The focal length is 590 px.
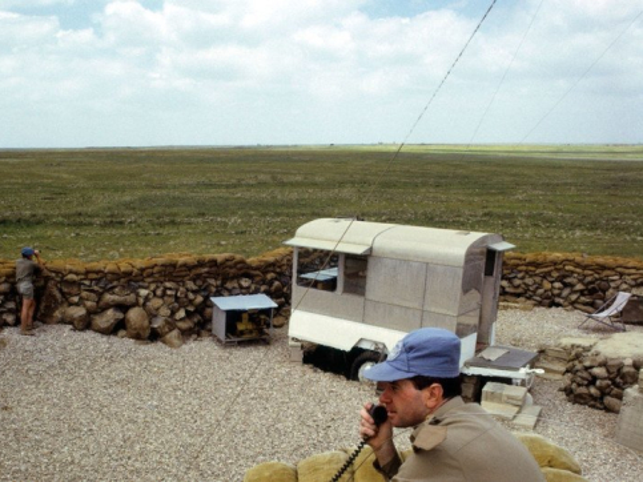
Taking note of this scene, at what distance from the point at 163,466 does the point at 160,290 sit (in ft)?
18.0

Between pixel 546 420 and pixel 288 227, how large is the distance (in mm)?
21247

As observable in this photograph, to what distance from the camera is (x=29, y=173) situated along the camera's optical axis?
64.2 metres

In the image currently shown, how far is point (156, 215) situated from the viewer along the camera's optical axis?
3290cm

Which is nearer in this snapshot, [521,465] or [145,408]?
[521,465]

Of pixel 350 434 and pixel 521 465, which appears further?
pixel 350 434

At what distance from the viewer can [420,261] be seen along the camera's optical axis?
9.75 metres

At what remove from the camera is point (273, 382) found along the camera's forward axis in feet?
32.4

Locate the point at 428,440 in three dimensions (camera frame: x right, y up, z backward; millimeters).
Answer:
(470, -892, -2741)

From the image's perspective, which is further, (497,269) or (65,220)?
(65,220)

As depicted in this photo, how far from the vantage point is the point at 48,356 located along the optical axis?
9.98m

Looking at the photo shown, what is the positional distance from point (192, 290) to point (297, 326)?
2839 millimetres

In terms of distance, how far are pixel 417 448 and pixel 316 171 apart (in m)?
76.3

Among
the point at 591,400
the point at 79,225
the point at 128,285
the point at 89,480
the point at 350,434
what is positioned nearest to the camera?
the point at 89,480

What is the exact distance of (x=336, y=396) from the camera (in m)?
9.53

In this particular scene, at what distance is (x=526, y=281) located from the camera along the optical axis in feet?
52.3

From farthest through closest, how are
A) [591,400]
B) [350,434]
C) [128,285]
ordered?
[128,285], [591,400], [350,434]

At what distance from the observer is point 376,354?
995 cm

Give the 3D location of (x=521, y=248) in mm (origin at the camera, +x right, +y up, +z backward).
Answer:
(7620, -284, -24039)

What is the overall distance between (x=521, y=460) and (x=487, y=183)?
63.0 meters

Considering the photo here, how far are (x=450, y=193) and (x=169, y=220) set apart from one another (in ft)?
89.3

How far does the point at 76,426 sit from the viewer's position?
774cm

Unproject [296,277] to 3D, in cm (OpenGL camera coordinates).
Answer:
(-48, -68, -1105)
